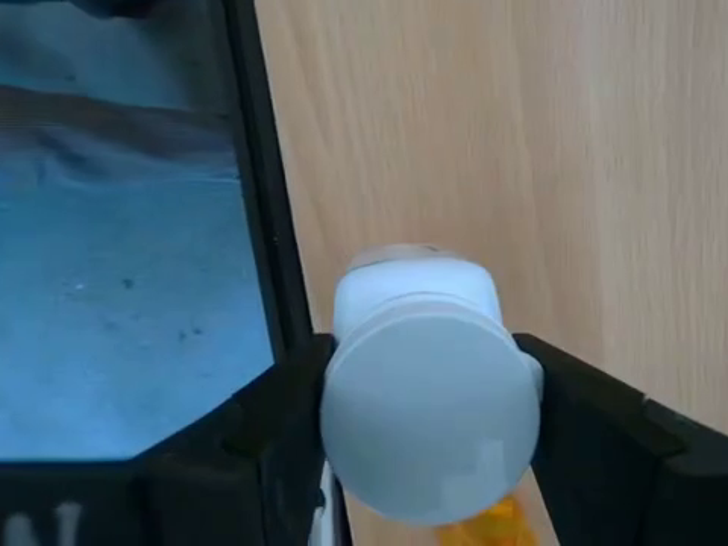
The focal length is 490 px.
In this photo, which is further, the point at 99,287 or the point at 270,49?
the point at 99,287

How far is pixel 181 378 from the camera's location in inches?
44.51

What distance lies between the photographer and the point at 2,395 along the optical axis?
1.171 m

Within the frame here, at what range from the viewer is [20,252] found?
1.083m

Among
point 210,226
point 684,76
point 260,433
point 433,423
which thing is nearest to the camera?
point 260,433

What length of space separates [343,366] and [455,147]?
0.386 ft

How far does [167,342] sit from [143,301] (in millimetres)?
104

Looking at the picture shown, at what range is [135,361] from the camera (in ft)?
3.694

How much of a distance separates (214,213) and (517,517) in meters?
0.929

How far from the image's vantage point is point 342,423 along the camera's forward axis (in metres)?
0.085

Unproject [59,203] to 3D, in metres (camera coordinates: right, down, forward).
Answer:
(-0.637, -0.145, 1.053)

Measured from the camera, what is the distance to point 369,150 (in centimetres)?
18.0

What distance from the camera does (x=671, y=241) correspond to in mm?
179

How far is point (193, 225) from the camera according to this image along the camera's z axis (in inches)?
40.95

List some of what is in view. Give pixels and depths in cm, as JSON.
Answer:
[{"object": "medicine bottle", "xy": [425, 398], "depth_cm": 8.4}]

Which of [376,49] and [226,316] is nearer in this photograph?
[376,49]

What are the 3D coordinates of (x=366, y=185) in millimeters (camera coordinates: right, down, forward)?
(1, -32, 182)

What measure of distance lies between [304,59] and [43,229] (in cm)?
111.1
